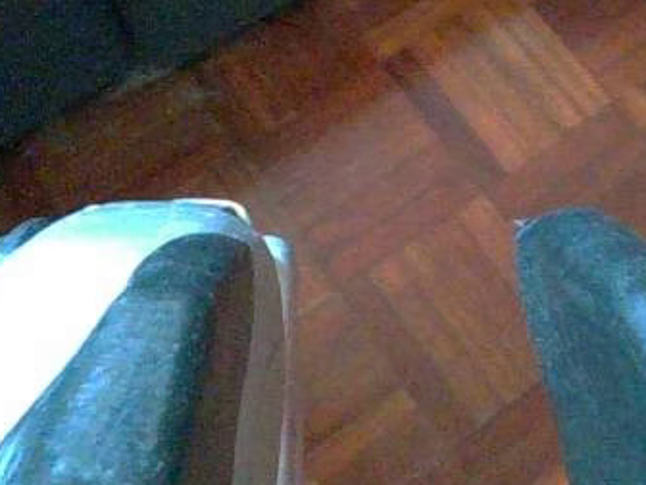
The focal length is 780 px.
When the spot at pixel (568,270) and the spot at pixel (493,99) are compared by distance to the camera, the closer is the spot at pixel (568,270).
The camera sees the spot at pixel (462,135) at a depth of 26.1 inches.
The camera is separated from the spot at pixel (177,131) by 25.8 inches.
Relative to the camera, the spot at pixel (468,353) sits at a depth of 24.0 inches.
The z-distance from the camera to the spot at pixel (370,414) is 23.3 inches.
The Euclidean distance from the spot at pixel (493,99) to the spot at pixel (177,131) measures 10.7 inches.
